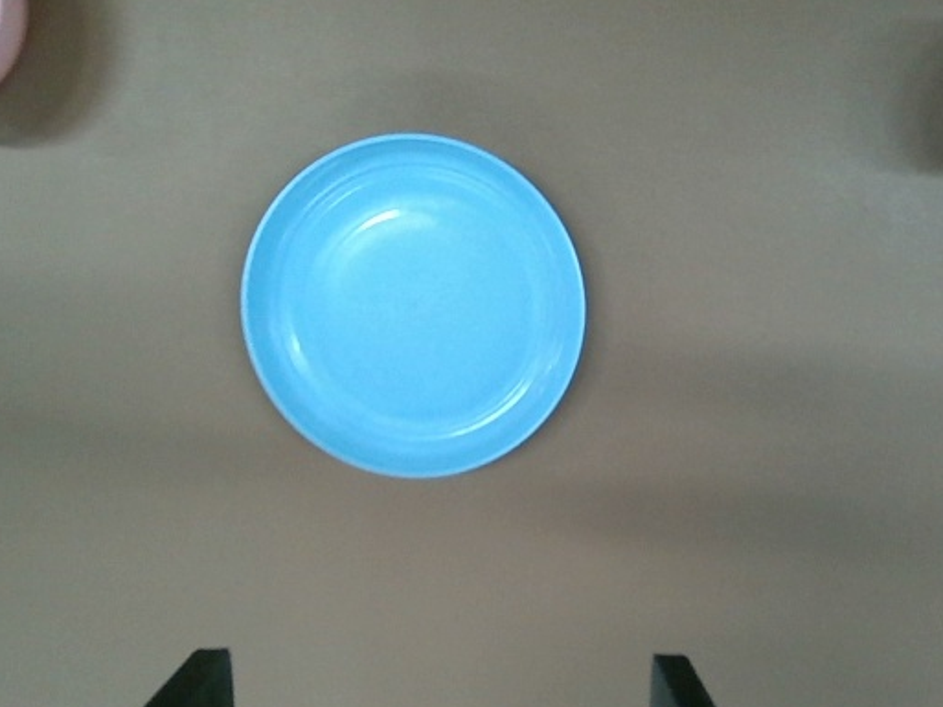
Planning a pinch grasp: is the blue plate narrower than the 90 millimeters finger gap?
a: No
b: Yes
a
distance from camera to the blue plate?
a: 682 millimeters
b: 165 millimeters
c: 425 millimeters
d: 265 millimeters
c
